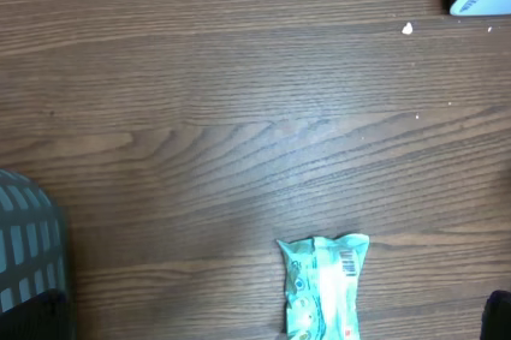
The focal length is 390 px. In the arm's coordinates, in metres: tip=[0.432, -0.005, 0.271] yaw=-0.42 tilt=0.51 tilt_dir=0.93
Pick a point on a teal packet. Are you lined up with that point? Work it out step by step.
Teal packet: pixel (324, 261)
Spot straight below the gripper: (235, 220)
Gap right in the picture ≈ 0.079 m
Gap up in the picture ≈ -0.035 m
Picture right, in the arm's axes = (cos(yaw), sin(yaw)) = (cos(-0.42), sin(-0.42)) = (0.913, -0.408)
Picture up, in the arm's axes = (-sin(yaw), cos(yaw)) = (0.408, 0.913)
Move = gap right × picture right + gap up × picture up = 0.079 × (0.913, -0.408) + (-0.035) × (0.408, 0.913) = (0.058, -0.064) m
Goal = tip + move = (0.432, -0.005) + (0.058, -0.064) = (0.490, -0.069) m
Distance to move = √(0.058² + (-0.064)²) = 0.086 m
Lined up (within 0.02 m)? 0.086 ≥ 0.02, so no
